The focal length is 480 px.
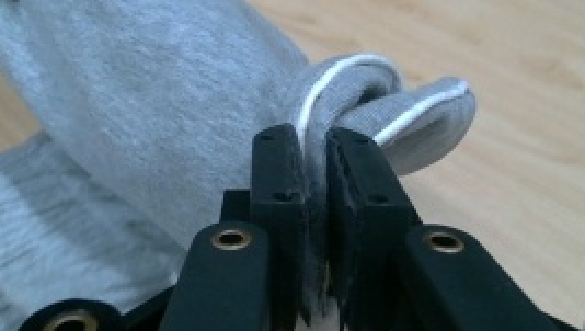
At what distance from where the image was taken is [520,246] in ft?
0.766

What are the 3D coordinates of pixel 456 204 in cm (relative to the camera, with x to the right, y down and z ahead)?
(8.3, 2.0, 24.6)

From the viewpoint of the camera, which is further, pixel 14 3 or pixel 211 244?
pixel 14 3

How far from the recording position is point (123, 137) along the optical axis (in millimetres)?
147

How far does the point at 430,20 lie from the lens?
0.338 meters

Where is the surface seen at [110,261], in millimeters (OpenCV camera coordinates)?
(-82, 43, 212)

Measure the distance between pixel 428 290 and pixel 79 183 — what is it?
214 millimetres

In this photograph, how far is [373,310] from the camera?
0.076m

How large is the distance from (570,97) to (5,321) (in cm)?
32.7

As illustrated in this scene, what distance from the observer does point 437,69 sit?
0.307 meters

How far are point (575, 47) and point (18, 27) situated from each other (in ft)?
1.090

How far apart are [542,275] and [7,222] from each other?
25.1 cm

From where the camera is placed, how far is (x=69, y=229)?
22.0 cm

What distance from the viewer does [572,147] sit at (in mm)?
272

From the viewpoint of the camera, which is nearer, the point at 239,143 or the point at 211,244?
the point at 211,244

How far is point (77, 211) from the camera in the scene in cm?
22.5

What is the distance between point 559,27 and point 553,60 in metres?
0.039

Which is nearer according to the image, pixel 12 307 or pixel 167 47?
pixel 167 47

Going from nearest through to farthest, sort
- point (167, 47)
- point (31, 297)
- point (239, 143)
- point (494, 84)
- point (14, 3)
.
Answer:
point (239, 143), point (167, 47), point (14, 3), point (31, 297), point (494, 84)

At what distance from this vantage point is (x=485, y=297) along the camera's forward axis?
2.27 inches

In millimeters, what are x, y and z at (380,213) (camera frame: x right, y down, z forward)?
(12, 7, 68)

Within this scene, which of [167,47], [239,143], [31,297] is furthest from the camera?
[31,297]

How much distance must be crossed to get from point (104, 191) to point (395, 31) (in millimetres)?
217
